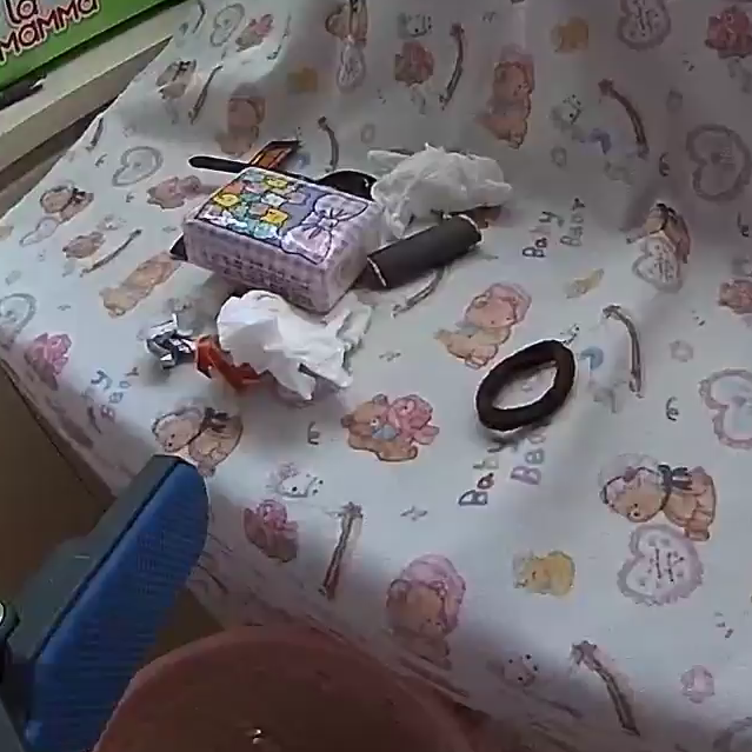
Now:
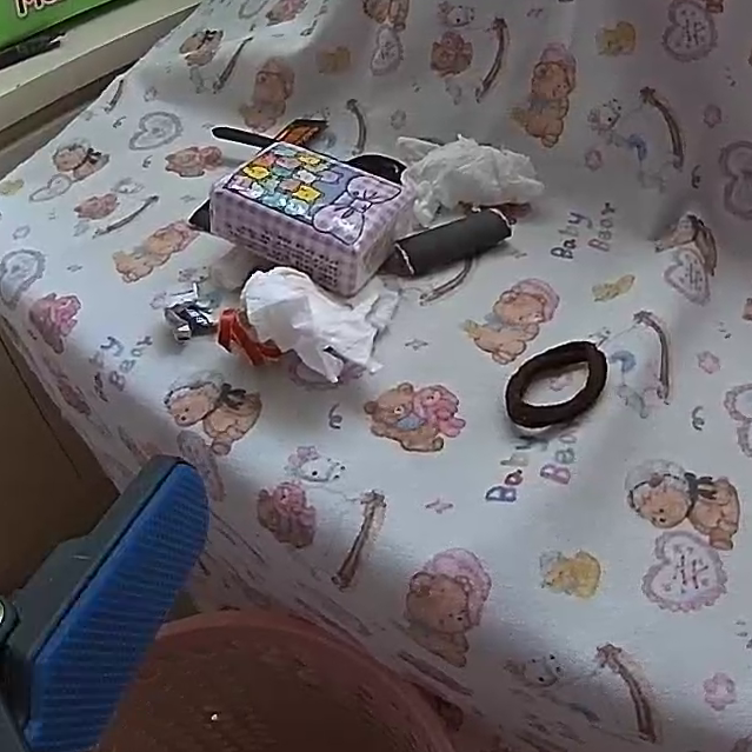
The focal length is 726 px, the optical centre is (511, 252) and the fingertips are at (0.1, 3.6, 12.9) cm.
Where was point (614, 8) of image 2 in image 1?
[565, 4]
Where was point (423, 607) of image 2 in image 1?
[403, 614]
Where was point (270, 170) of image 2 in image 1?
[239, 196]
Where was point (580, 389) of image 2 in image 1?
[548, 389]
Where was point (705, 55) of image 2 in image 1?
[660, 42]
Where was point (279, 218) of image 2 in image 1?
[249, 243]
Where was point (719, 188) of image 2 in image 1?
[688, 174]
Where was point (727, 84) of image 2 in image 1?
[686, 68]
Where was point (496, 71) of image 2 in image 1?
[457, 77]
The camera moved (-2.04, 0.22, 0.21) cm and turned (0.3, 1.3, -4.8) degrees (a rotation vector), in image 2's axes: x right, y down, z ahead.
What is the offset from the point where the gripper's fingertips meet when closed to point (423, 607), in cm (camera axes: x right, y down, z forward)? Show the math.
Same point in image 1: (403, 614)
Lens distortion: too large to triangulate
Estimated depth ~ 19.5 cm
Right of the camera ~ -2.6 cm
Down from the camera ~ 10.5 cm
From the fingertips = (right, down, depth) - fingertips = (-2.6, 10.5, 19.5) - (0.1, 3.6, 12.9) = (-2.7, 6.9, 6.6) cm
Between the fingers? no
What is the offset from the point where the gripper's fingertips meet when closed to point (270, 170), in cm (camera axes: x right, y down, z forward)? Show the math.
Same point in image 1: (239, 196)
Lens distortion: too large to triangulate
Estimated depth ~ 29.6 cm
Right of the camera ~ -10.3 cm
Down from the camera ~ -3.5 cm
From the fingertips = (right, down, depth) - fingertips = (-10.3, -3.5, 29.6) - (0.1, 3.6, 12.9) = (-10.4, -7.1, 16.7) cm
Between the fingers? no
